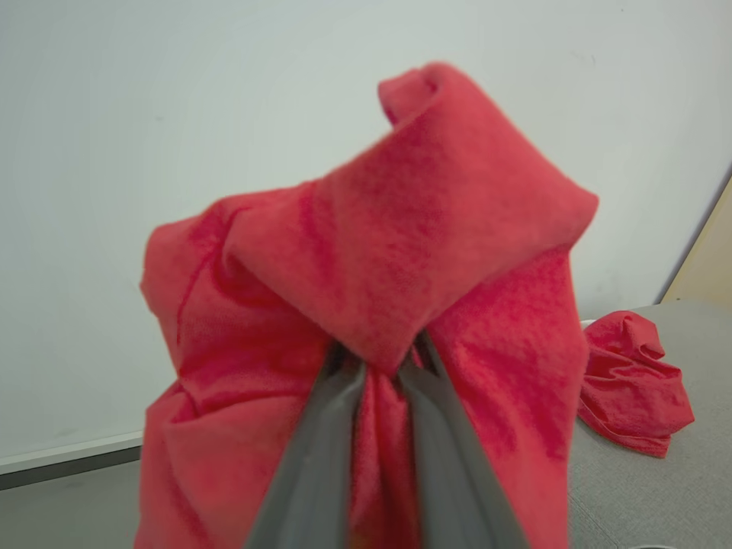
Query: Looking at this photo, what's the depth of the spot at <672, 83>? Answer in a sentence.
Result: The scene depth at the spot at <672, 83> is 92.0 cm.
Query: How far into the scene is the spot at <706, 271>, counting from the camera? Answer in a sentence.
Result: In camera coordinates, the spot at <706, 271> has a depth of 120.3 cm.
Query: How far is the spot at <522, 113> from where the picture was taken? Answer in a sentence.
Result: Looking through the camera, the spot at <522, 113> is about 76.1 cm away.
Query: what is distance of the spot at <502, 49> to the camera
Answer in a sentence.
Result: The distance from the camera to the spot at <502, 49> is 67.8 cm.
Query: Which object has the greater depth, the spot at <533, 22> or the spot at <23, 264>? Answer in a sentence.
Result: Of the spot at <533, 22> and the spot at <23, 264>, the camera is farther from the spot at <533, 22>.
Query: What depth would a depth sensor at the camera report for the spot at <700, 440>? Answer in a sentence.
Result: The spot at <700, 440> lies at roughly 46.6 cm from the camera.
